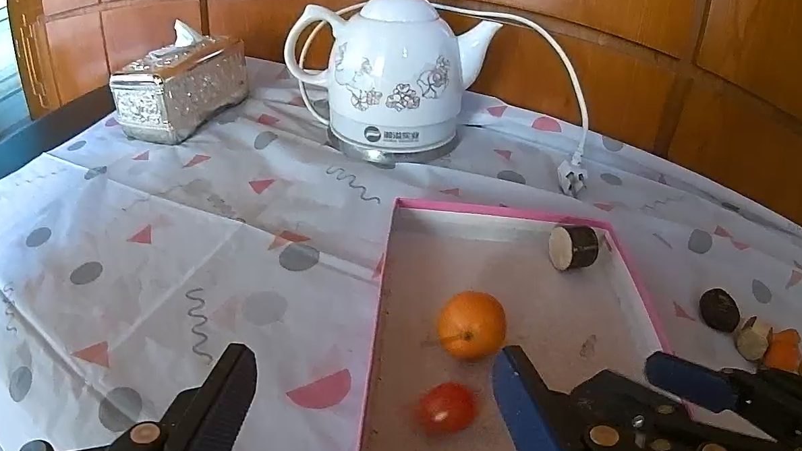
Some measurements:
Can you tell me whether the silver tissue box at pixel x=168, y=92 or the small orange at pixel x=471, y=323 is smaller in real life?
small orange
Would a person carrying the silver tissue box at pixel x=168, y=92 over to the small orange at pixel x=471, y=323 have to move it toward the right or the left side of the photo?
right
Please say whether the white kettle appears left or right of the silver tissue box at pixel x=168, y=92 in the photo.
right
